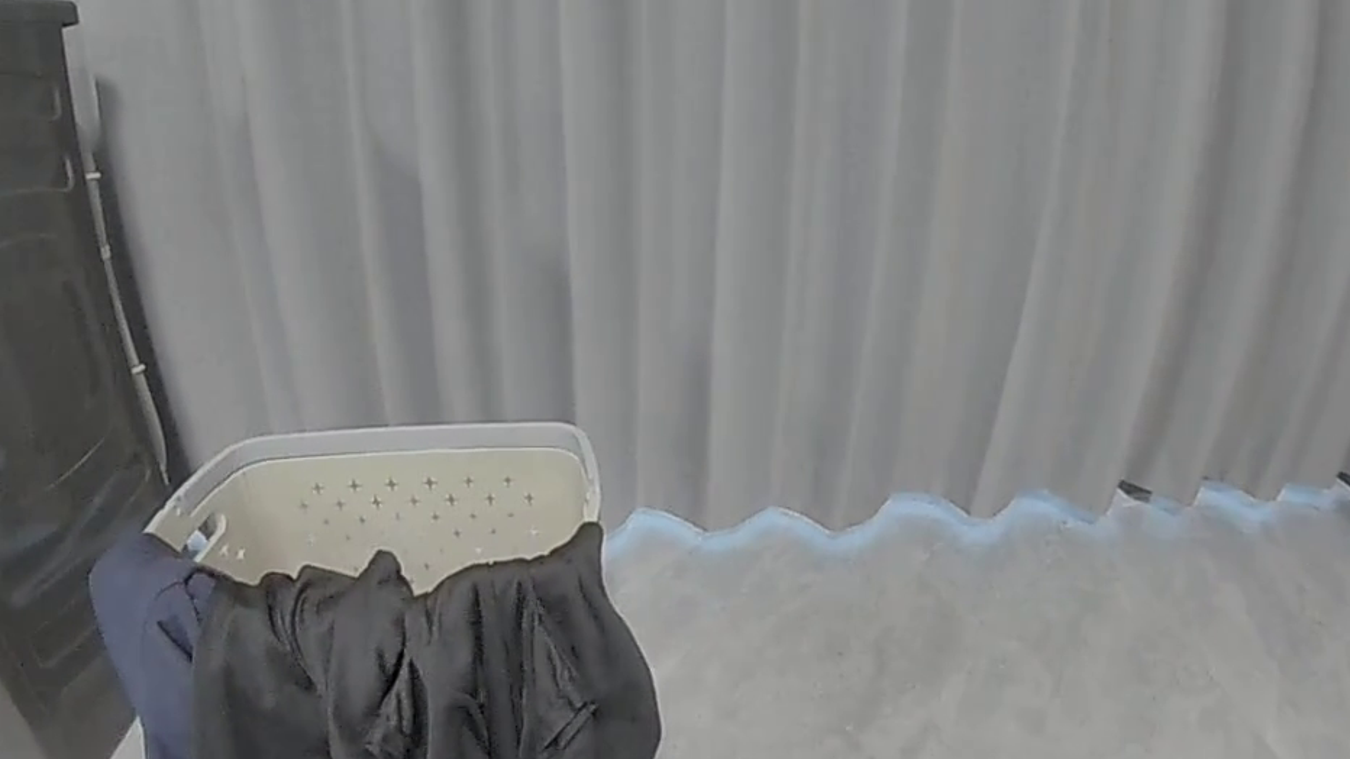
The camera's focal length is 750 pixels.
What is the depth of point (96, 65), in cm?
78.4
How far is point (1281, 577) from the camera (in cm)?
105.0
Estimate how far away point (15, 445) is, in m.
0.648
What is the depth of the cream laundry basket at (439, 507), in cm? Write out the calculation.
Actual span: about 42.4 cm
Opposite edges: (153, 520), (599, 500)
Span in the image = sqrt((599 - 153)^2 + (520 - 500)^2) = 446 px
Depth = focal length * actual span / span in the image = 750 * 42.4 / 446 = 71.3 cm
